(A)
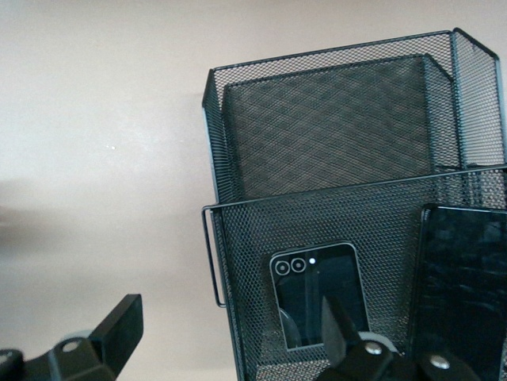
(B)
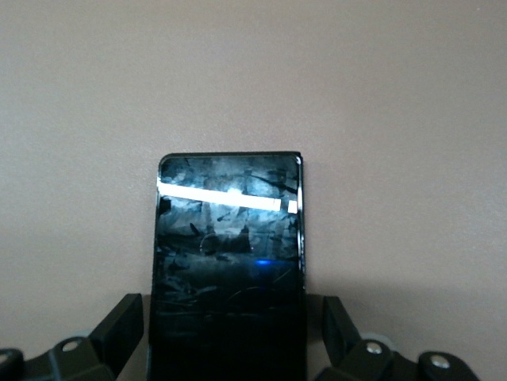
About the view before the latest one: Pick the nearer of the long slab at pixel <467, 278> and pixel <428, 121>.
Going with the long slab at pixel <467, 278>.
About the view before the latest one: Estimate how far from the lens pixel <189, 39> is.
38.6 centimeters, roughly.
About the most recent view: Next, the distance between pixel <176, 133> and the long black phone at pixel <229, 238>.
About 6.5 centimeters.
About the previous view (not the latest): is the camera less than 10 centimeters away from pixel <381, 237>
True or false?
false
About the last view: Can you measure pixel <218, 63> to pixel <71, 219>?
About 11.7 centimeters, straight-line.
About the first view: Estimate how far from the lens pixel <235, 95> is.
The camera is 38.5 centimeters from pixel <235, 95>.
